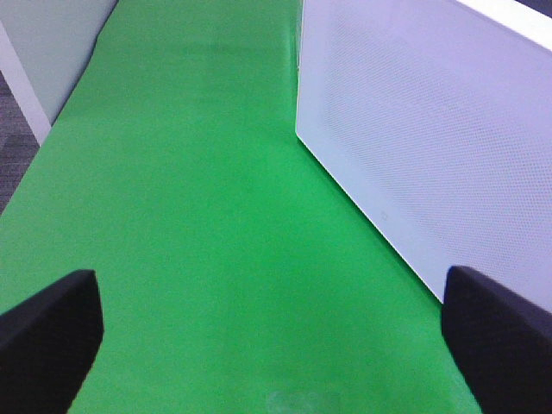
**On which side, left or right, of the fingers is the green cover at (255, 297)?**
left

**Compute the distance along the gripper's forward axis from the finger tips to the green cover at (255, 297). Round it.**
~9 in

